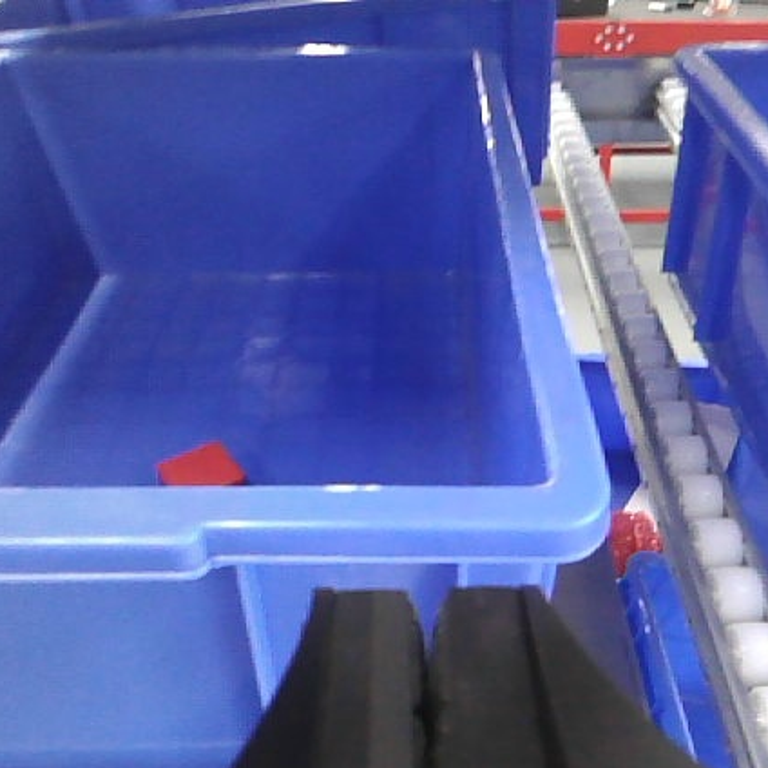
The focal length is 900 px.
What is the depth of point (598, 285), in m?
0.737
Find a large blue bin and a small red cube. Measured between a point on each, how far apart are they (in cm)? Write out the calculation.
Large blue bin: pixel (515, 28), depth ≈ 67.7 cm
Small red cube: pixel (203, 466), depth ≈ 47.1 cm
Gap in the image plane ≈ 36.5 cm
Depth gap = 67.7 - 47.1 = 20.6 cm
Straight-line distance = √(gap in the image plane² + depth gap²) = √(36.5² + 20.6²) = 41.9 cm
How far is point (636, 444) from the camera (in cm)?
59.2
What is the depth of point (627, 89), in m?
1.141
